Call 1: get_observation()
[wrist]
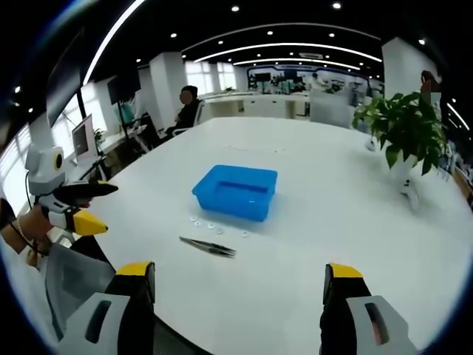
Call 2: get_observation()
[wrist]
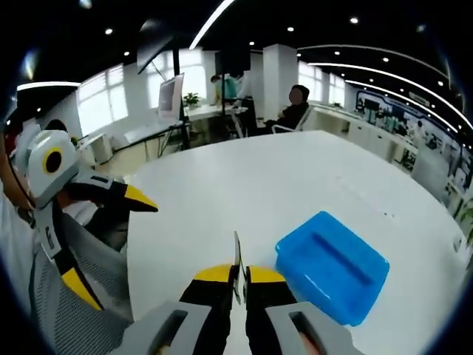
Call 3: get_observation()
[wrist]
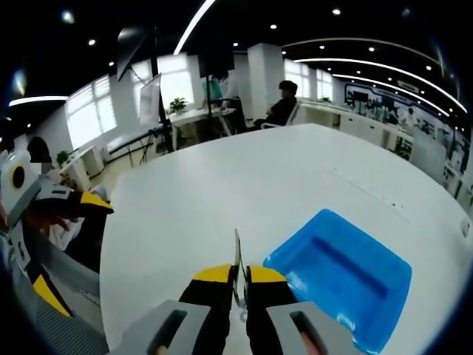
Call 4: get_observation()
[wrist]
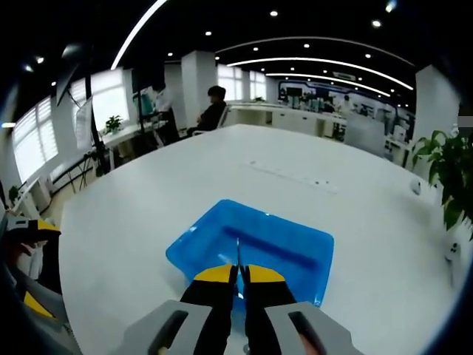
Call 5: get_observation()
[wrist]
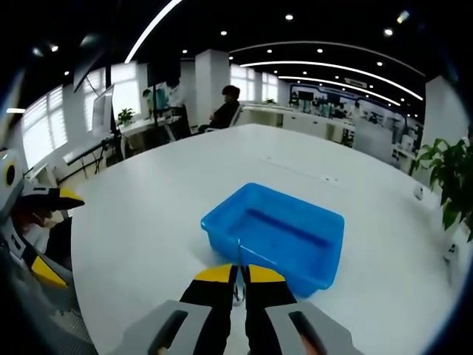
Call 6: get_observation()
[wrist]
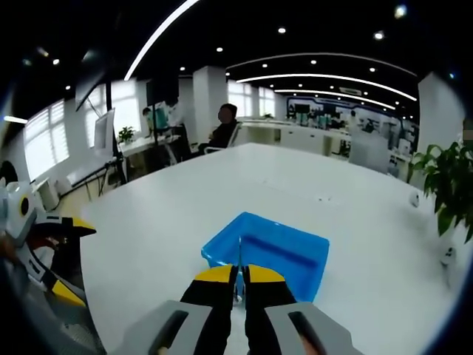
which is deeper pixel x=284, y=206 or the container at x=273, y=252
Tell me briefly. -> My answer is pixel x=284, y=206.
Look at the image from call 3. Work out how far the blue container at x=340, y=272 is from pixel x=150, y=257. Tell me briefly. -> approx 10.9 inches
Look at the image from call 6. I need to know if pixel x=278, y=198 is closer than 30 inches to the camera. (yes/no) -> yes
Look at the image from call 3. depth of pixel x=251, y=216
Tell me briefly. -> I'd estimate 10.5 inches.
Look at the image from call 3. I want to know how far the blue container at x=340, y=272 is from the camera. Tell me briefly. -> Roughly 6.0 inches.
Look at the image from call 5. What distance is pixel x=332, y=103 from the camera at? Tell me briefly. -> Depth: 145.6 inches.
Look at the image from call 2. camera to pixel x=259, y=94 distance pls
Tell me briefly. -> Approximately 156.0 inches.
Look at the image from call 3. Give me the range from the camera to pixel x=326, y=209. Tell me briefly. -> It's roughly 7.2 inches from the lens.
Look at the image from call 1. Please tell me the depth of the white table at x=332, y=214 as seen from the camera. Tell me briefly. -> 11.6 inches or so.
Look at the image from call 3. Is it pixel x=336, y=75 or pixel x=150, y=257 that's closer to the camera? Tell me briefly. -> Pixel x=150, y=257, it seems.
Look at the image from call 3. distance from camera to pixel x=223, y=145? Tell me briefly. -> Depth: 23.3 inches.
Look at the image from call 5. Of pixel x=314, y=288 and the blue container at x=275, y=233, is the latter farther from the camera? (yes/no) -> yes
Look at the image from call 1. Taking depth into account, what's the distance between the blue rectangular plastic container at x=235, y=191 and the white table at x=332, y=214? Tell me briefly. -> Best guess: 9.5 inches.
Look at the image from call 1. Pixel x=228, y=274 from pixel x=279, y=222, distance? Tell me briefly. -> ~5.7 inches
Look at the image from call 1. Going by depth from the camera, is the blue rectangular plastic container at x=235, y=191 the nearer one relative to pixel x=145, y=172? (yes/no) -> yes
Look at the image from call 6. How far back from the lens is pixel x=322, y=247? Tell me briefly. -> Looks like 8.4 inches.
